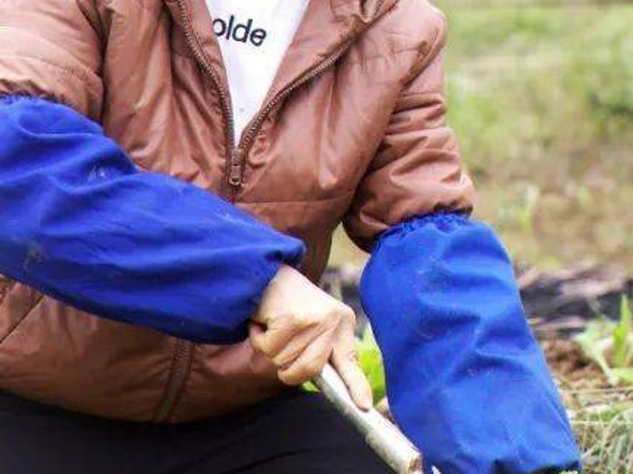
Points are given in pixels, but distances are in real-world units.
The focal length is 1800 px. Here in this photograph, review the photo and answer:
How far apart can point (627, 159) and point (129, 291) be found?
5.71 m

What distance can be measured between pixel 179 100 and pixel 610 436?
1.09 m

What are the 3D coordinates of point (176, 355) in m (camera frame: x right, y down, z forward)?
(-0.18, 0.15, 2.30)

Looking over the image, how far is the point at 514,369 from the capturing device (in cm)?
224

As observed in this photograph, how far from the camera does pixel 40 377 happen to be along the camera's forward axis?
2.29 meters

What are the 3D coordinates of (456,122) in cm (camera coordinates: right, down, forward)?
(60, -50, 781)

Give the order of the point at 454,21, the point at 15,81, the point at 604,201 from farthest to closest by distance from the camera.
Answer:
the point at 454,21, the point at 604,201, the point at 15,81

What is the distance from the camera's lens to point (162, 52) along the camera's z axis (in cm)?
229

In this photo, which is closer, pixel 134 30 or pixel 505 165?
pixel 134 30

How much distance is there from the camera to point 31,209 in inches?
80.8

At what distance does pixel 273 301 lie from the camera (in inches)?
81.9

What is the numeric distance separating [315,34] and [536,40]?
9.98 m

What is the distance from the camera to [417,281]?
7.54 ft

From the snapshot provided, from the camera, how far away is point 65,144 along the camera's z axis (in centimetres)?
207

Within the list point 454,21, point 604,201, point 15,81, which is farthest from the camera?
point 454,21

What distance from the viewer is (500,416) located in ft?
7.28

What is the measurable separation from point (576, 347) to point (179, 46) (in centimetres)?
142

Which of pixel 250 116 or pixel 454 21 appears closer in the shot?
pixel 250 116

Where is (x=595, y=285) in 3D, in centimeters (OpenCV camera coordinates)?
(62, 11, 405)

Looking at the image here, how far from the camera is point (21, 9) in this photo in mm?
2232

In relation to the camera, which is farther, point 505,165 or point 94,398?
point 505,165

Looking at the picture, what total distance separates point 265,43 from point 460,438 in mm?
592

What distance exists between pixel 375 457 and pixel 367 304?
286 millimetres
